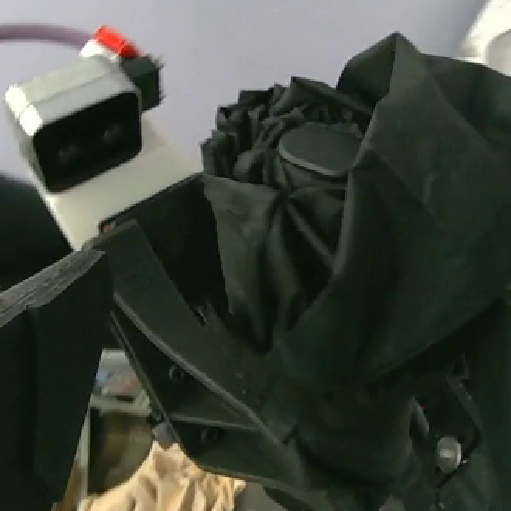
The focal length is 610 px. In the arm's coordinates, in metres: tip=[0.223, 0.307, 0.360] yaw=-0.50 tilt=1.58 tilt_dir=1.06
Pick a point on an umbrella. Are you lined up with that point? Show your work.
Umbrella: pixel (412, 198)
Going straight down, the gripper lands at: (282, 264)
Error right in the picture ≈ 0.050 m
Error up in the picture ≈ -0.016 m, ignoring height (the point only appears above the landing spot because of the viewpoint)
Picture right, in the arm's axes = (cos(yaw), sin(yaw)) = (cos(-0.50), sin(-0.50)) = (0.878, -0.479)
Picture up, in the arm's axes = (-sin(yaw), cos(yaw)) = (0.479, 0.878)
Move = error right × picture right + error up × picture up = 0.050 × (0.878, -0.479) + (-0.016) × (0.479, 0.878) = (0.036, -0.038) m
New position = tip + move = (0.223, 0.307) + (0.036, -0.038) = (0.259, 0.269) m
Length of the move = √(0.036² + (-0.038)²) = 0.052 m
Lined up (within 0.02 m)? 0.052 ≥ 0.02, so no
